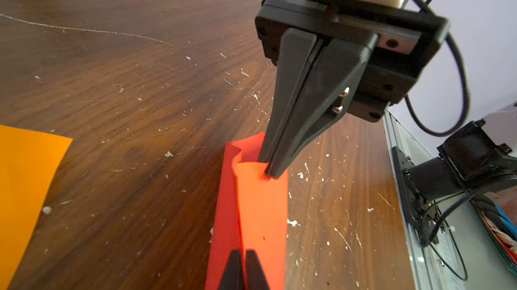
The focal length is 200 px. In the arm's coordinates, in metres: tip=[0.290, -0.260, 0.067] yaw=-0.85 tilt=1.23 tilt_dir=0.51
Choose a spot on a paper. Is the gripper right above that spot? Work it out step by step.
Paper: at (4, 161)
Going straight down, the gripper lands at: (201, 271)
Gap right in the picture ~ -0.114 m
Gap up in the picture ~ 0.037 m
Picture right, in the arm's axes = (cos(yaw), sin(yaw)) = (cos(-0.85), sin(-0.85)) = (0.660, -0.751)
Picture up, in the arm's axes = (-sin(yaw), cos(yaw)) = (0.751, 0.660)
Move = gap right * picture right + gap up * picture up = -0.114 * (0.660, -0.751) + 0.037 * (0.751, 0.660) = (-0.047, 0.110) m
Goal = tip + move = (0.290, -0.260) + (-0.047, 0.110) = (0.243, -0.150) m
Distance to move = sqrt((-0.047)**2 + 0.110**2) = 0.120 m
Lined up (within 0.02 m)? 0.120 >= 0.02, so no
